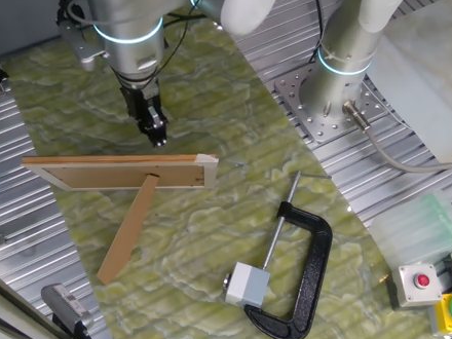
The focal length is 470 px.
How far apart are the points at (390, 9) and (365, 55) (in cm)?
12.3
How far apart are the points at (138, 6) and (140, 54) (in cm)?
9.0
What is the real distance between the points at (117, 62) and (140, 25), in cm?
8.5
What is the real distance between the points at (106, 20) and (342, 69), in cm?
60.4
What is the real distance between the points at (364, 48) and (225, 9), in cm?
49.6
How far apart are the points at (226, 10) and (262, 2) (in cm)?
5.3
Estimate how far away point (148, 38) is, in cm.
69.3
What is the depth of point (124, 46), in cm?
69.2
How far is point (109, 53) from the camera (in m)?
0.710
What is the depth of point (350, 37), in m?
0.988
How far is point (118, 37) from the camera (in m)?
0.667
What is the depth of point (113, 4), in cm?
61.3
